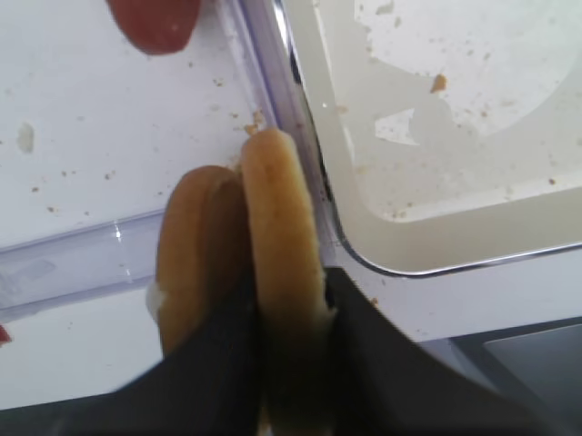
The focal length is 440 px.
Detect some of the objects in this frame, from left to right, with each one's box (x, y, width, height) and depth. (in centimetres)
clear plastic tray: [0, 0, 275, 322]; 17.8 cm
red tomato: [107, 0, 95, 54]; 11.3 cm
white tray: [283, 0, 299, 275]; 16.8 cm

